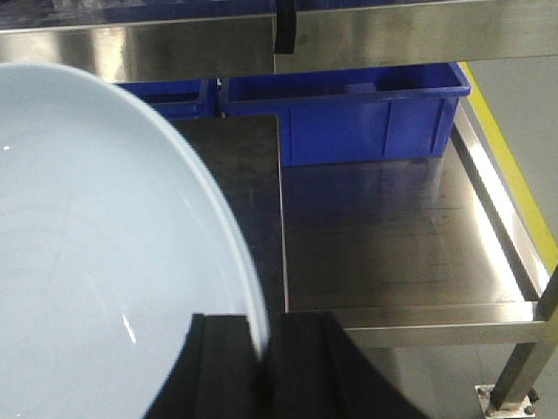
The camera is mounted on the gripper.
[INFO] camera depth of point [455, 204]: 103.1 cm
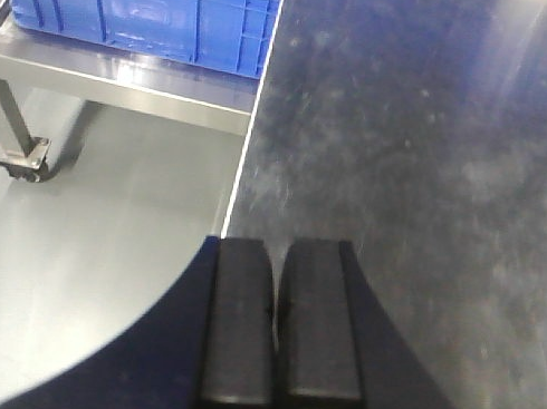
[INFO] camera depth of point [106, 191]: 122.6 cm
